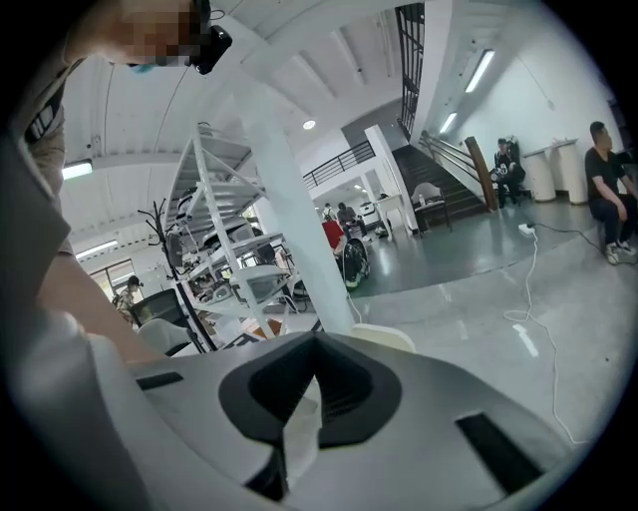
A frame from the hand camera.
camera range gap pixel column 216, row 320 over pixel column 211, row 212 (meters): 0.58
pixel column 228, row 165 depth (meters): 1.17
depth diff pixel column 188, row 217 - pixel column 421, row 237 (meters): -1.06
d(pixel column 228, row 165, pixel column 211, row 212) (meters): 0.82
